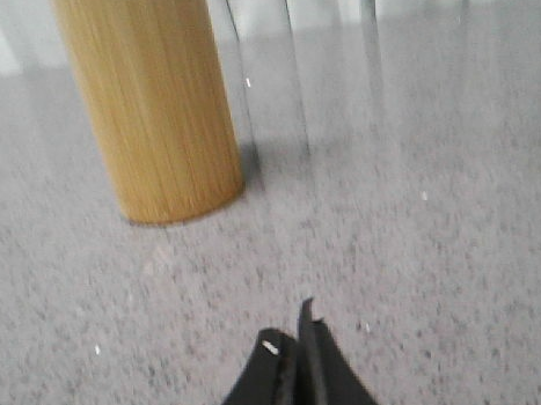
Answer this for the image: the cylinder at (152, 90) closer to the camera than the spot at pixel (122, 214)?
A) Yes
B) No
A
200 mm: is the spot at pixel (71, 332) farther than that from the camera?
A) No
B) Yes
B
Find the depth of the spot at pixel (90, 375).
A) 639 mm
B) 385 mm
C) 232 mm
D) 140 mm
C
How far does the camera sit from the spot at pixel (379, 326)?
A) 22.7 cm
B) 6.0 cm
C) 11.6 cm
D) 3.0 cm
A
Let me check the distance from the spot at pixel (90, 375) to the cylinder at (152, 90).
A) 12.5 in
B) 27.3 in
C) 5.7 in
C
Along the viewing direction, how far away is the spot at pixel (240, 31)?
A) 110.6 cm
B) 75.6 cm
B
